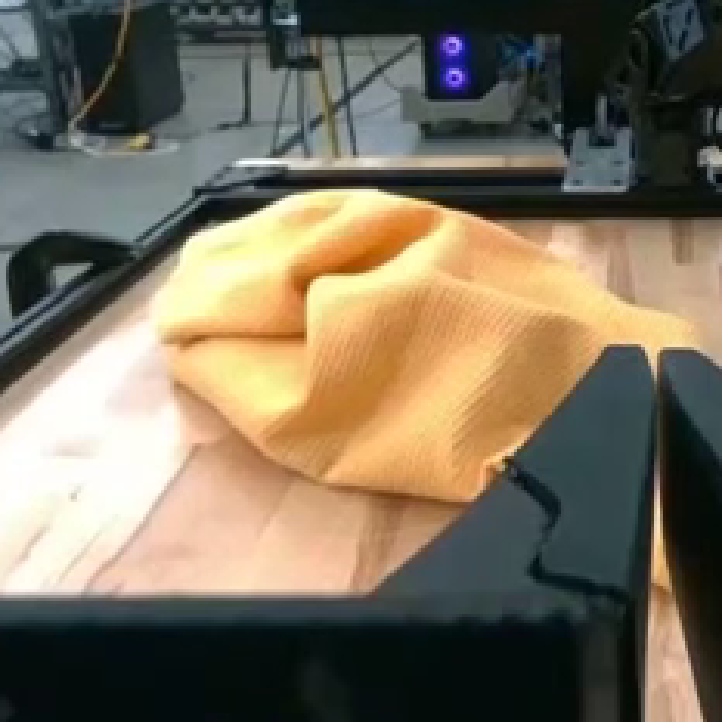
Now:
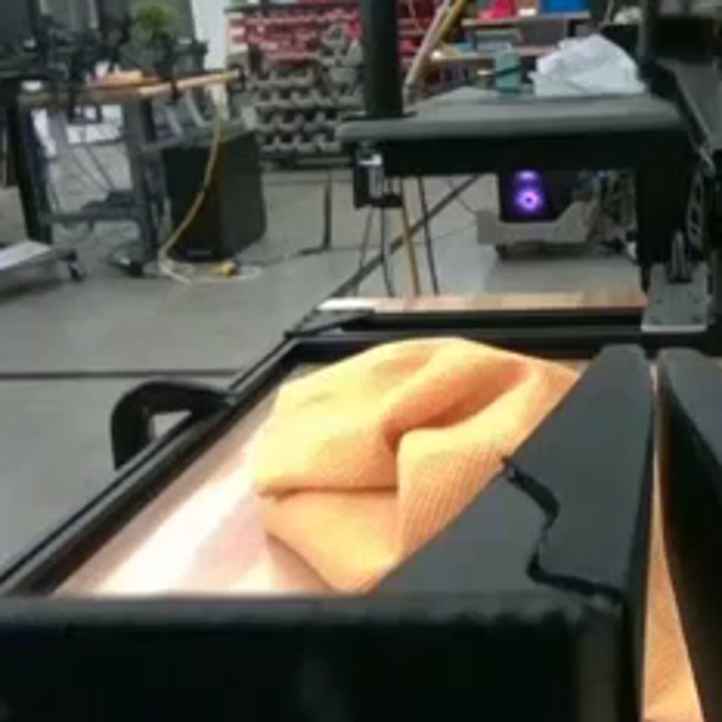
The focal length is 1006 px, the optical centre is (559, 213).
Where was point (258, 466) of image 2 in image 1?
[163, 313]
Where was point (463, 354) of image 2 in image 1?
[375, 203]
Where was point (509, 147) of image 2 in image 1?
[433, 7]
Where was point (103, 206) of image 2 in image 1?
[8, 75]
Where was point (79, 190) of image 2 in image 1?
out of view
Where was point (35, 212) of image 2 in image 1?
out of view
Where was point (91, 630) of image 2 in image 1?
on the gripper
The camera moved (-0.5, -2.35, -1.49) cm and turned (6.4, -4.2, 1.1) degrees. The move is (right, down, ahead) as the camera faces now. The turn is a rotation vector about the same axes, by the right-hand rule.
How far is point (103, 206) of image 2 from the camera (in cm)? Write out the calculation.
Same point in image 1: (8, 75)
Lens distortion: small
With the camera's turn undone = (8, 75) rotated by (-6.4, 4.2, -1.1) degrees = (103, 201)
Disparity in y = 201 - 206 = -5 px, too small to triangulate
Estimated depth ~ 442.3 cm
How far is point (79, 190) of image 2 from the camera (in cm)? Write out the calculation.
Same point in image 1: out of view, so can't triangulate
Estimated depth ~ 441.1 cm
